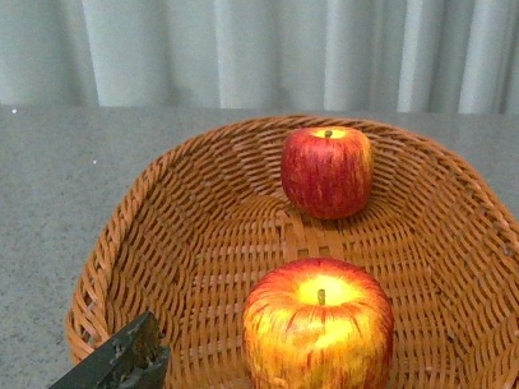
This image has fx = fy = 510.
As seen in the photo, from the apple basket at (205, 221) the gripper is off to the right.
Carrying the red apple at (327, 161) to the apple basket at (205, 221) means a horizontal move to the left in the frame.
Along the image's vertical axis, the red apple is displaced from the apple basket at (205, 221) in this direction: up.
